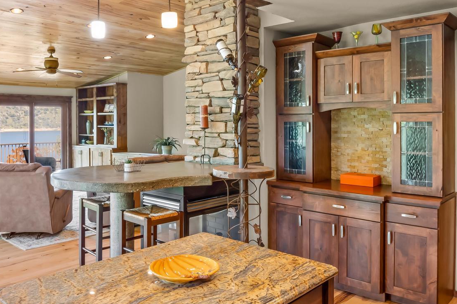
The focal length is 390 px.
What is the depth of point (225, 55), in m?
3.078
